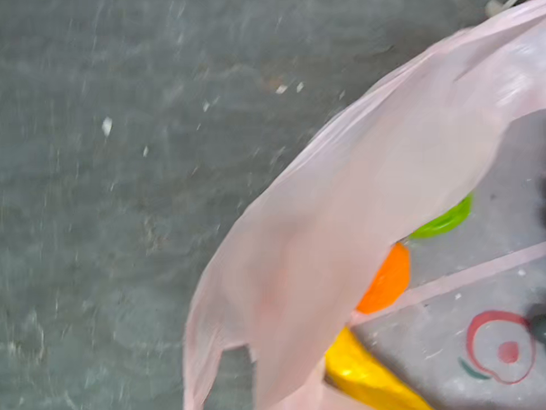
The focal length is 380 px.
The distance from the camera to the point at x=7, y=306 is twenty-seven centimetres.
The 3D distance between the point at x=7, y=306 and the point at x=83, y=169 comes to nine centimetres.
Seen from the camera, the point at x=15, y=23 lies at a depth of thirty-three centimetres.
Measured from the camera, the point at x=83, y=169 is twenty-nine centimetres away.
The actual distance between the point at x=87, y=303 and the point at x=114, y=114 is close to thirteen centimetres.
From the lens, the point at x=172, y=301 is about twenty-six centimetres away.
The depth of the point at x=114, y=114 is thirty centimetres.
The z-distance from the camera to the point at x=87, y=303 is twenty-six centimetres.
